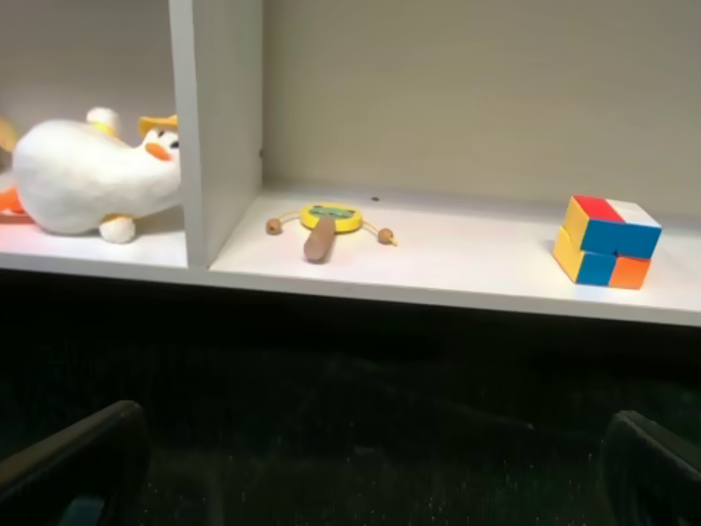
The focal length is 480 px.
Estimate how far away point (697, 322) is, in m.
0.328
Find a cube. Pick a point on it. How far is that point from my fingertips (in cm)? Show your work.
Where the fingertips would meet: pixel (377, 414), depth ≈ 9.9 cm
Cube: pixel (587, 268), depth ≈ 34.7 cm
Ahead = object depth - fingertip depth = 34.7 - 9.9 = 24.8 cm
Right of the fingertips ≈ 15.4 cm
Down from the fingertips ≈ -3.0 cm
Total distance = √(ahead² + right² + down²) = √(24.8² + 15.4² + (-3.0)²) = 29.3 cm
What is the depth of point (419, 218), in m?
0.430
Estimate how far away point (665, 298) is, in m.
0.336
